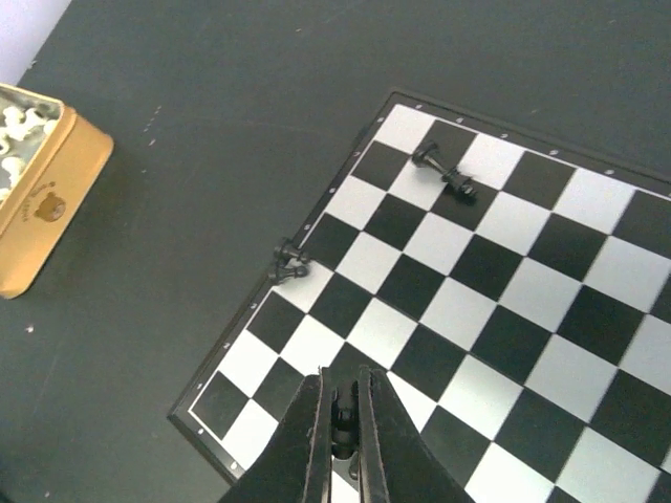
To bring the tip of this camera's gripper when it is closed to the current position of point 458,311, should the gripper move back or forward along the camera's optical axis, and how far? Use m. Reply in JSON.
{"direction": "forward", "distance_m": 0.137}

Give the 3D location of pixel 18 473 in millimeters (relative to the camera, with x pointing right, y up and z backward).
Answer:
(-239, -169, -311)

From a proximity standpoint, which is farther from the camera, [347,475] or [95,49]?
[95,49]

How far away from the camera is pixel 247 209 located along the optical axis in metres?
0.33

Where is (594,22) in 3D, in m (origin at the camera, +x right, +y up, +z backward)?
(0.185, 0.162, -0.285)

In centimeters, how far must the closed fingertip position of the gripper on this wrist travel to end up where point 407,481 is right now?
4.5

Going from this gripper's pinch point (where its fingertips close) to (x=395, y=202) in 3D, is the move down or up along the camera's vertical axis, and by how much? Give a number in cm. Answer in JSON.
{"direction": "up", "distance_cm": 6.6}

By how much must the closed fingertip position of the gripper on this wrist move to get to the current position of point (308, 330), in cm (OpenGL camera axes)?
(-1.7, -1.6, -16.2)

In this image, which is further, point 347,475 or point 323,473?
point 347,475

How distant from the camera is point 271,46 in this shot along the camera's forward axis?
384 mm

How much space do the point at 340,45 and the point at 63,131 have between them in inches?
10.08

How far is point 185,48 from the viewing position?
16.79 inches

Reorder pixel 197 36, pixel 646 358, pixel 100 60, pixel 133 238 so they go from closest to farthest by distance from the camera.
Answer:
pixel 646 358 < pixel 133 238 < pixel 197 36 < pixel 100 60

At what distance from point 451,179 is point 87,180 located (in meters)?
0.34

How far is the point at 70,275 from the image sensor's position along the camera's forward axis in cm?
36.6

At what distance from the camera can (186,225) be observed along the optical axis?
341 millimetres

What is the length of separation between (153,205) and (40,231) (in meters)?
0.11

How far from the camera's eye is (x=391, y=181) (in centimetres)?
27.5

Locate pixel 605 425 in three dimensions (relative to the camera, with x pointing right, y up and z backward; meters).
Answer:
(0.130, -0.082, -0.193)

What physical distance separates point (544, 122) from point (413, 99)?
0.09 m

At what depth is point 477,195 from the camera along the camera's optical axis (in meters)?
0.25

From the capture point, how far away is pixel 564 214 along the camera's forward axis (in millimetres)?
232

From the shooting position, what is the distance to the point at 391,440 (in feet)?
0.20

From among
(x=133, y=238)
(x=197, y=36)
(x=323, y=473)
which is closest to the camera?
(x=323, y=473)

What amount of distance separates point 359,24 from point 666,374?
33.4 cm

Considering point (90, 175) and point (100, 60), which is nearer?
point (90, 175)

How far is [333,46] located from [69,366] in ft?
1.14
